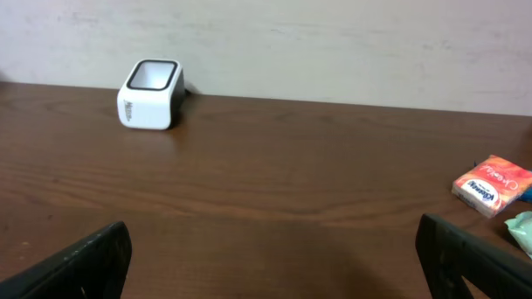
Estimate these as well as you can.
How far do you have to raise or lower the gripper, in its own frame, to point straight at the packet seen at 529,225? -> Down: 12.6 centimetres
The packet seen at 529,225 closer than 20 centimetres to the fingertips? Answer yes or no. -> No
